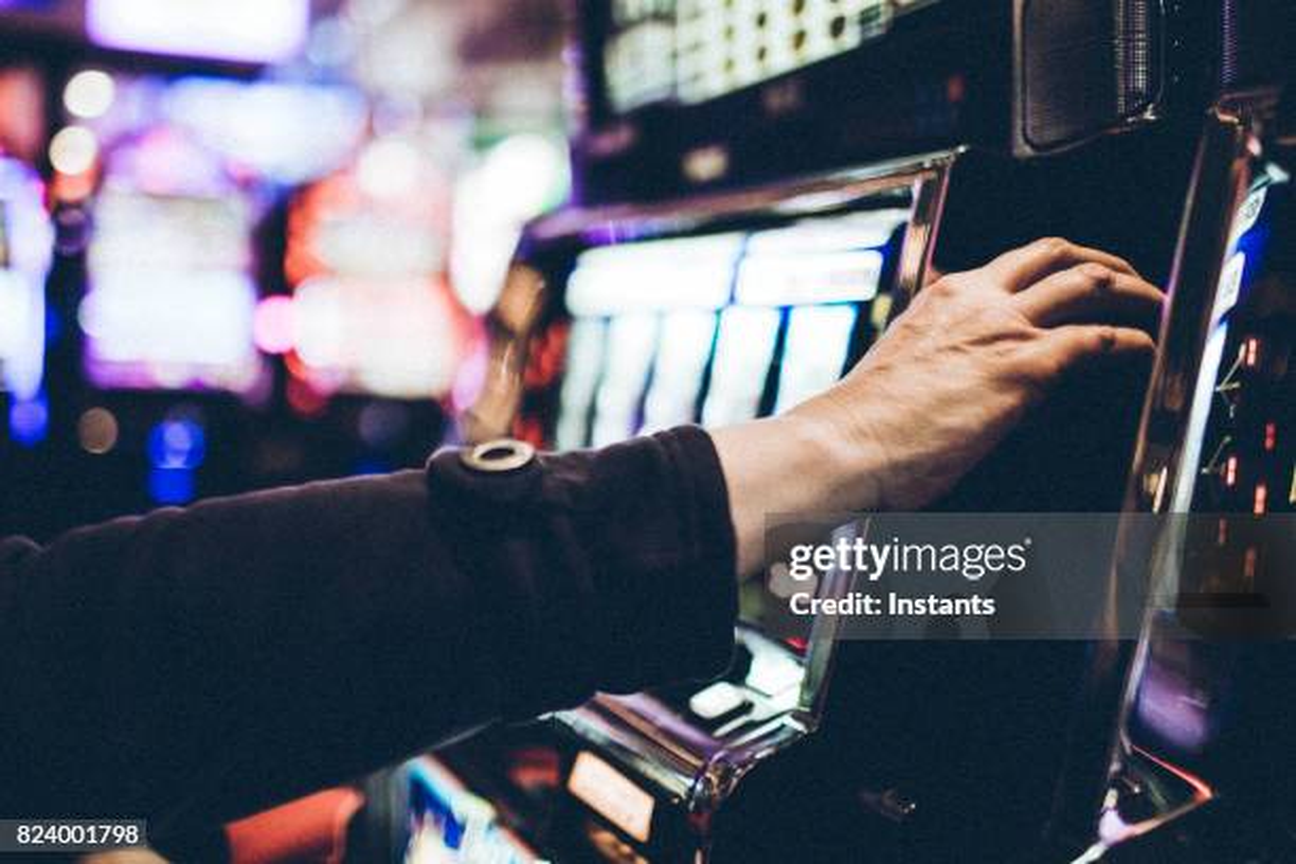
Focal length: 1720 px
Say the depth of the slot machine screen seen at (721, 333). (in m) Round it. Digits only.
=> 1.16
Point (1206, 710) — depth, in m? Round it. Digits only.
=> 0.87
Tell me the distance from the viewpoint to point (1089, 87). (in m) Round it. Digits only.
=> 0.89
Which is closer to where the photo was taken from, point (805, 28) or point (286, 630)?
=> point (286, 630)
